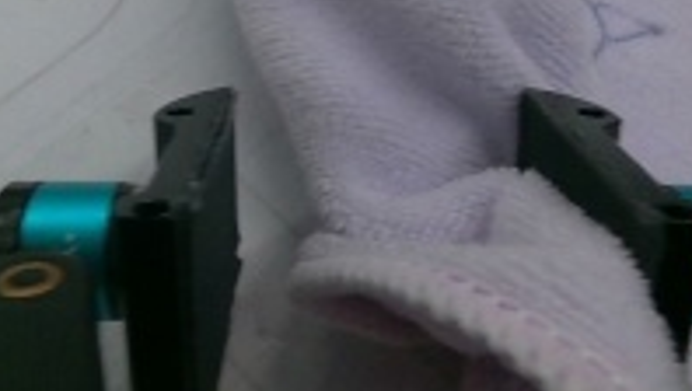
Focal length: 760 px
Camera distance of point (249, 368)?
0.11 meters.

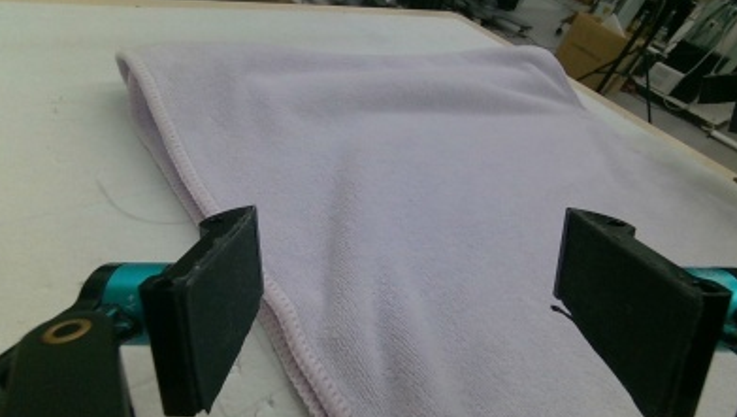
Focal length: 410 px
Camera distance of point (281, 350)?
0.14 meters.

